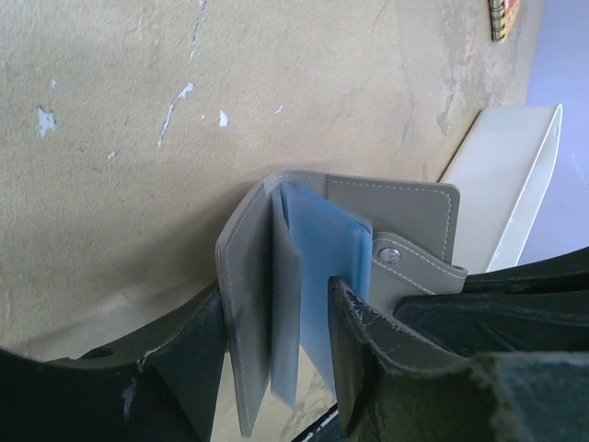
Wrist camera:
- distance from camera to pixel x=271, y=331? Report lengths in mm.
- About 171 millimetres.
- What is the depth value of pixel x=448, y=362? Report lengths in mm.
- Pixel x=448, y=362 sits about 65 millimetres away.
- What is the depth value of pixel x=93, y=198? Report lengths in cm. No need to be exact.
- Looks like 13 centimetres.
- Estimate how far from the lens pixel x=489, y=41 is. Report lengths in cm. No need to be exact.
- The depth is 41 centimetres.
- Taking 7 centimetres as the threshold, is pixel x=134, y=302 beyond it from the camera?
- Yes.
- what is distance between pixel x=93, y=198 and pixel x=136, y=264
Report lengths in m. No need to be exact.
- Just about 0.03 metres.
